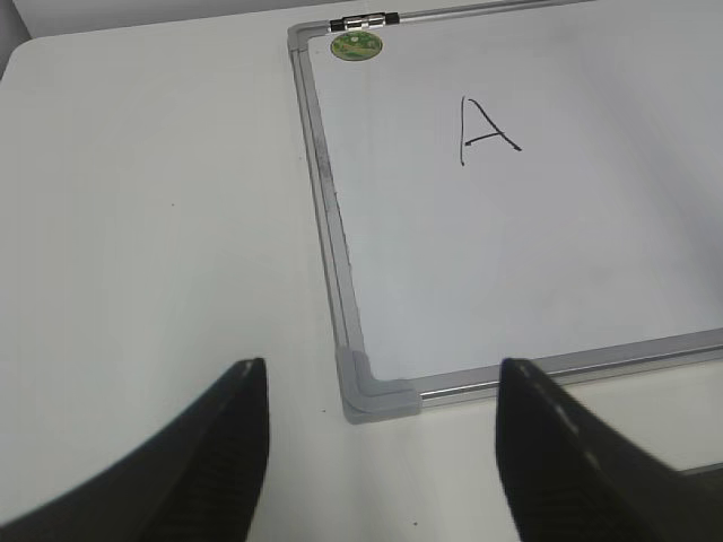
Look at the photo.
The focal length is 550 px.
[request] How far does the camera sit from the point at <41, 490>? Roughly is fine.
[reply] 33cm
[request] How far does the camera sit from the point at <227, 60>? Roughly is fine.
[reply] 60cm
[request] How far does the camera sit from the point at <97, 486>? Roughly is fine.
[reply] 7cm
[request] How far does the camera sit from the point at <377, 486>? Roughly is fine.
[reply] 33cm
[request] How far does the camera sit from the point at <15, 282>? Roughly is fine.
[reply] 43cm
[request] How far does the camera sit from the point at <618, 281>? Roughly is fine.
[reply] 40cm
